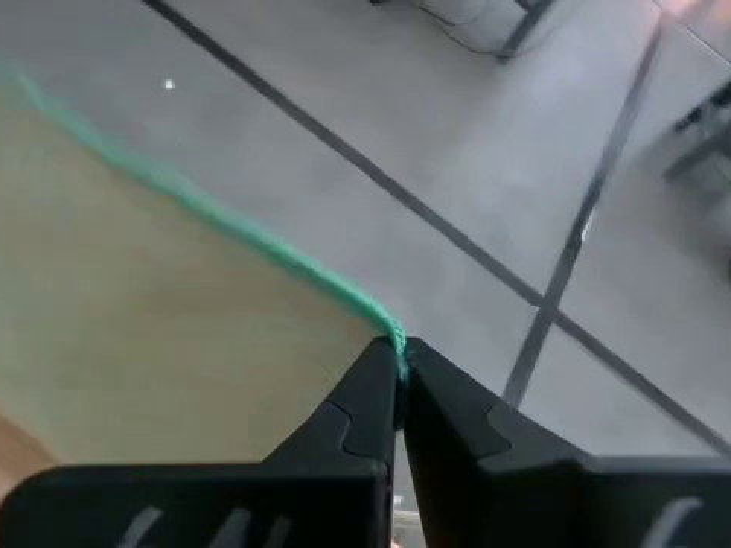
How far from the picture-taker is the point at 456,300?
6.057 feet

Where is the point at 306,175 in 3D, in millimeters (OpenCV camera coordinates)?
(-221, -370, 1859)

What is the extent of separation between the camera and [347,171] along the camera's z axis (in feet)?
6.393

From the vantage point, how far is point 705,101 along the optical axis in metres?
2.866

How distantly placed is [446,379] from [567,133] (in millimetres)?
2950

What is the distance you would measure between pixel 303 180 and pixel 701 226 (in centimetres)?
234.7

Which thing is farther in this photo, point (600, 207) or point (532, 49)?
point (532, 49)

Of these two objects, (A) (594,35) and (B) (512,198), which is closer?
(B) (512,198)

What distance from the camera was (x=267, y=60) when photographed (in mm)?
2070

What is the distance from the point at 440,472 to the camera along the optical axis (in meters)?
0.072

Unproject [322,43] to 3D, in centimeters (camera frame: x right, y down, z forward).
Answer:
(-20.1, -106.2, 226.5)

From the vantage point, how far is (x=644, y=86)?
3.301 metres

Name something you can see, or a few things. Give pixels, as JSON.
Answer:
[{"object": "green towel", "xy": [381, 331]}]

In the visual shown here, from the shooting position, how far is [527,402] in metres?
1.761

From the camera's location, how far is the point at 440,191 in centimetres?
209.8

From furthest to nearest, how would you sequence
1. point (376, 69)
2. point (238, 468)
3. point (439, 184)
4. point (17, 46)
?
1. point (376, 69)
2. point (439, 184)
3. point (17, 46)
4. point (238, 468)

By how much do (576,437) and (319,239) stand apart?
1157 millimetres

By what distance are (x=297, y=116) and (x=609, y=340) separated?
1588 mm
